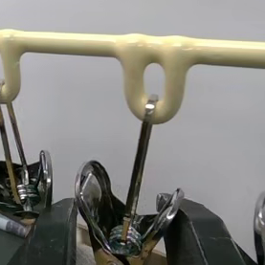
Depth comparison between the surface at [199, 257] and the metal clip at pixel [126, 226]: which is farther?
The metal clip at pixel [126, 226]
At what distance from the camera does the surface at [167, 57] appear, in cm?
Roughly 9.6 centimeters
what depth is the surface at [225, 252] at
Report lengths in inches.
Roughly 2.9 inches
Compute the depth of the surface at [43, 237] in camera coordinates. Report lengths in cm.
Roughly 7.4 centimeters
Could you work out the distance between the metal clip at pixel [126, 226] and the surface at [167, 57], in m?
Roughly 0.044 meters
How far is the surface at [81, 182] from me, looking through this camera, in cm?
Roughly 9.6 centimeters
